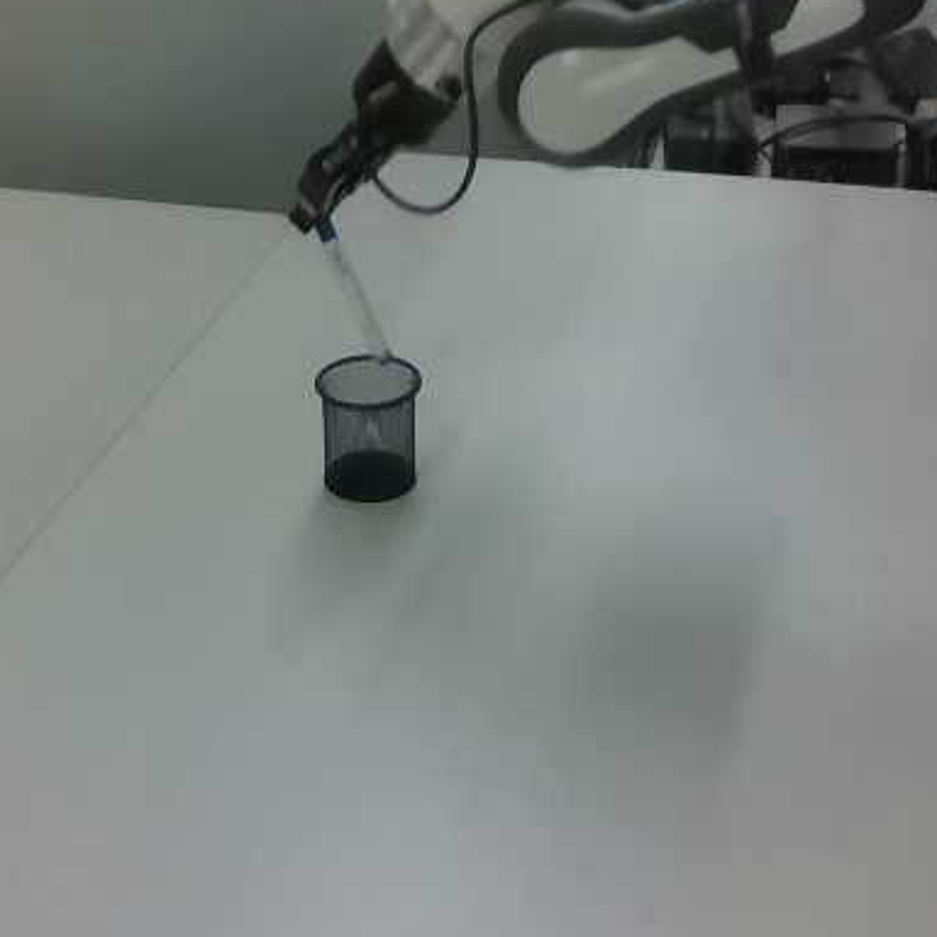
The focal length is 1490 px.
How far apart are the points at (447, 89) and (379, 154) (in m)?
0.090
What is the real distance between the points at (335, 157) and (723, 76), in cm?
30.8
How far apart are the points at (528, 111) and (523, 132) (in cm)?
1.9
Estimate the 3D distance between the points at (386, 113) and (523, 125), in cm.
16.1
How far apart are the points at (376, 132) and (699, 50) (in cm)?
27.2
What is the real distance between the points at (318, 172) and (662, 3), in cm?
27.2
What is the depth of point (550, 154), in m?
0.967
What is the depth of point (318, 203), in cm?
115.5
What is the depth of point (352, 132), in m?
1.115
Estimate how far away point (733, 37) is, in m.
0.889
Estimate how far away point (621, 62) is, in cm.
91.5
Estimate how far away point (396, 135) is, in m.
1.103
